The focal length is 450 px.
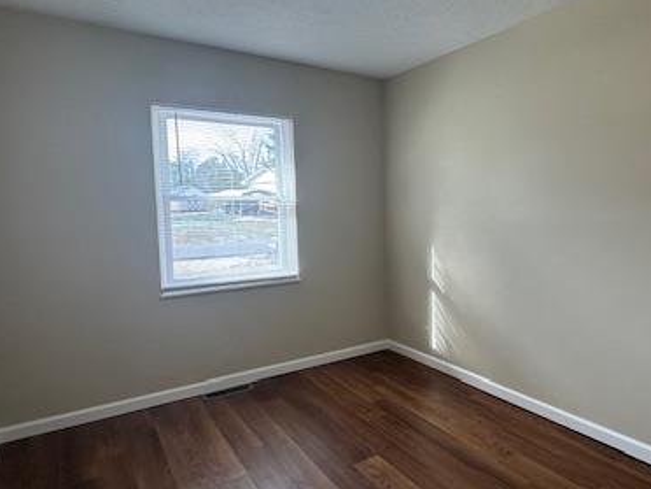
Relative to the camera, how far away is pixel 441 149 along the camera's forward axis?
3305mm

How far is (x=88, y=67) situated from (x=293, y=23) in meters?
1.25

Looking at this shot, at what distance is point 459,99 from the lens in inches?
122

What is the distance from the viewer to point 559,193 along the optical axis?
2392 millimetres

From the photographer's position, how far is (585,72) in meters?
2.20

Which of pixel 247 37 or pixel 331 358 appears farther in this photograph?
pixel 331 358

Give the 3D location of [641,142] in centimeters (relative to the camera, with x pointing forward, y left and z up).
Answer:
(195, -157, 51)

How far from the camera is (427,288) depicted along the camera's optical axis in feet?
11.7

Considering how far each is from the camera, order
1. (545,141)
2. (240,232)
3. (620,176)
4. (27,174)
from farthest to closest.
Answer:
(240,232) → (27,174) → (545,141) → (620,176)

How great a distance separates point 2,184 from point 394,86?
2735 millimetres

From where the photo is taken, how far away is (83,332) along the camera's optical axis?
309 centimetres

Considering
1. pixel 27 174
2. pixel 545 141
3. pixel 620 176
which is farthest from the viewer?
pixel 27 174

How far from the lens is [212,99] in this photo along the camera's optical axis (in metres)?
3.30

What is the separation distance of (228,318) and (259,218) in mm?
772

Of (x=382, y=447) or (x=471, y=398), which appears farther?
(x=471, y=398)

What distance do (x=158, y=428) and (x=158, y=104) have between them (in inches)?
79.6

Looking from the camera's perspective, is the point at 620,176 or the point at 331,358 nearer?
the point at 620,176

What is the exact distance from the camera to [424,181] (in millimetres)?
3508

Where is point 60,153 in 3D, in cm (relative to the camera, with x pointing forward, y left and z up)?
(297, 149, 54)

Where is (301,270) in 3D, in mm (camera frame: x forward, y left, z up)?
(3708, 141, -208)

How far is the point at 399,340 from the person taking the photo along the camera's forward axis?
157 inches

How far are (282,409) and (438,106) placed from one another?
7.98 feet

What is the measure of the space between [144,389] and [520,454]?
7.90ft
